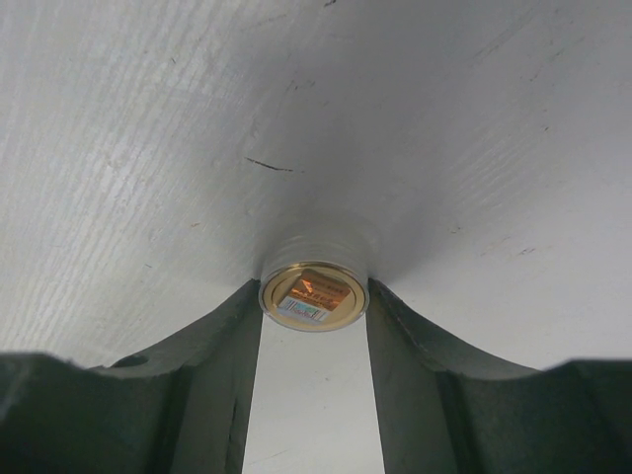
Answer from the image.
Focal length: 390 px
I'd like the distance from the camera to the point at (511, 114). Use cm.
Its depth is about 10cm.
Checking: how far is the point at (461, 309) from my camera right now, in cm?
That's 16cm.
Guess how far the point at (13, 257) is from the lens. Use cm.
15cm or so.
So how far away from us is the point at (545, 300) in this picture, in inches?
Roughly 6in from the viewpoint.
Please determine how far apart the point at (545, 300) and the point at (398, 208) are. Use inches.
The distance is about 3in.
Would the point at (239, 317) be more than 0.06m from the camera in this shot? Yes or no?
Yes
